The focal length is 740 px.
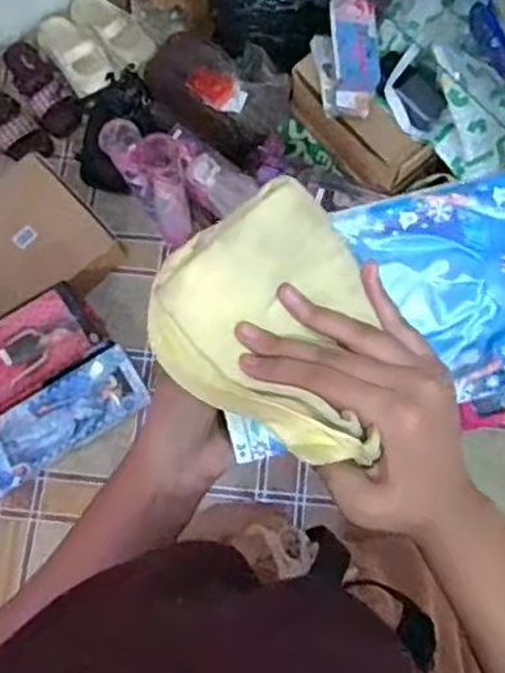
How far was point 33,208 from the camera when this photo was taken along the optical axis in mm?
1512

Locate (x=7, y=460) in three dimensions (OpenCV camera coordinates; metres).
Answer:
(-0.446, 0.221, 1.387)

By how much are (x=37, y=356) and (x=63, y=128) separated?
0.519 metres

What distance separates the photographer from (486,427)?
1348 mm

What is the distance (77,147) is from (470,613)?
135.8 cm

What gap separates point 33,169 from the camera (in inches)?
58.98

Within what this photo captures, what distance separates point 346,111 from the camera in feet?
3.986

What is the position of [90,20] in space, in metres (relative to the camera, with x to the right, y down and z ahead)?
(-0.356, -0.703, 1.585)

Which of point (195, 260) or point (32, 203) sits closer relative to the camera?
point (195, 260)

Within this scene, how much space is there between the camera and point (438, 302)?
0.418 meters

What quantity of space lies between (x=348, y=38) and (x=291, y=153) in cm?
34.7

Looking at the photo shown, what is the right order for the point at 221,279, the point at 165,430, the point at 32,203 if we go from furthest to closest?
the point at 32,203
the point at 165,430
the point at 221,279

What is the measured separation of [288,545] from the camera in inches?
20.34

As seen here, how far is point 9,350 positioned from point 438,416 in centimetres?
112.0

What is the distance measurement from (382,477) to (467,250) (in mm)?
153

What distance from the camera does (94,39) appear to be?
5.202 ft

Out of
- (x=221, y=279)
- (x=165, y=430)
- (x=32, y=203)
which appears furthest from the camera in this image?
(x=32, y=203)

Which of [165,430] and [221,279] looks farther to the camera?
[165,430]

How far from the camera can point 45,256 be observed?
5.027 feet

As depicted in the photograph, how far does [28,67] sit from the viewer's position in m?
1.595

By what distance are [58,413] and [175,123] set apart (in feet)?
1.933

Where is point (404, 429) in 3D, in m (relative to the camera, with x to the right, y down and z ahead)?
(0.072, 0.042, 0.347)
